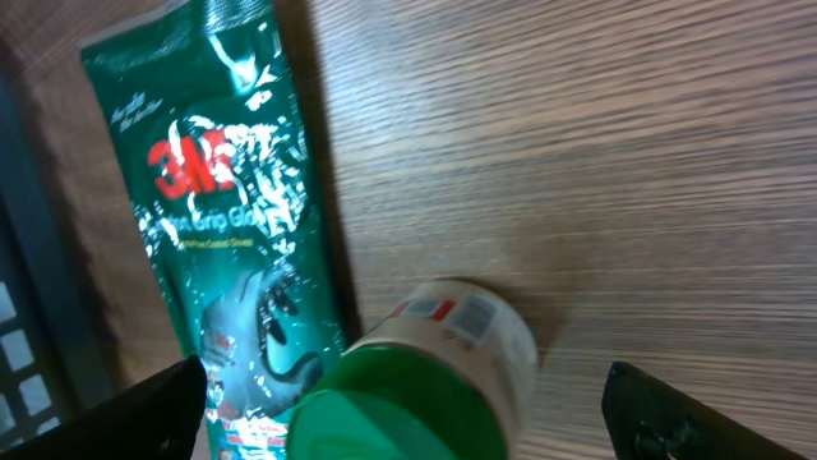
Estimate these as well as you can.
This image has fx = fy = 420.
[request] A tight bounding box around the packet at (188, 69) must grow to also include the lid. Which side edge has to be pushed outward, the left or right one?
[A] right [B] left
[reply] [A] right
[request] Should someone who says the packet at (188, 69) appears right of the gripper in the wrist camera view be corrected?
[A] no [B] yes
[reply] [B] yes
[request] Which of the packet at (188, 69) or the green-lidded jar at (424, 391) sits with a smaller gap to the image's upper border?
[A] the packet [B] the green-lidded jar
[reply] [A] the packet
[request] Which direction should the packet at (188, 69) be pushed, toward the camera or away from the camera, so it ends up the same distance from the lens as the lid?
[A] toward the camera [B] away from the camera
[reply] [A] toward the camera
